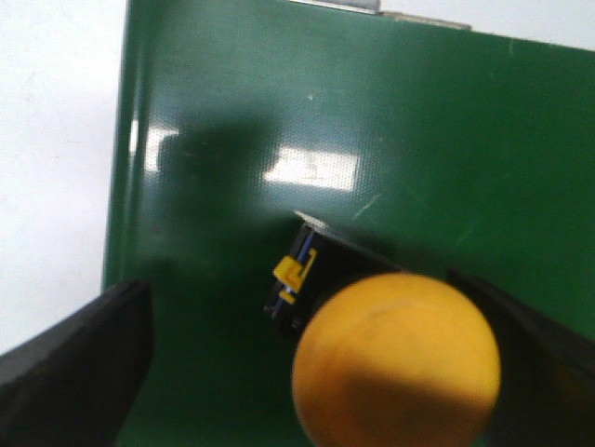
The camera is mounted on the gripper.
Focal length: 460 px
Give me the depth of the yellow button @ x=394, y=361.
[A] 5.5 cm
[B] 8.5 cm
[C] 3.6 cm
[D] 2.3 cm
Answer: [B] 8.5 cm
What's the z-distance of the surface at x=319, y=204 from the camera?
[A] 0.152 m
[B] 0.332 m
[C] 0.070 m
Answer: [A] 0.152 m
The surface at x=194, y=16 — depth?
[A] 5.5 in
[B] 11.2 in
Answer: [A] 5.5 in
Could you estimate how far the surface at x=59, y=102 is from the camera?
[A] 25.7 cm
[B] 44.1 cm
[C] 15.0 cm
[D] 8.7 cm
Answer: [C] 15.0 cm
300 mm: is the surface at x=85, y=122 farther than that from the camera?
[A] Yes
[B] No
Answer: [B] No
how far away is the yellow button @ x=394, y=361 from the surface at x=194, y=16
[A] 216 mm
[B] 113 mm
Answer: [B] 113 mm
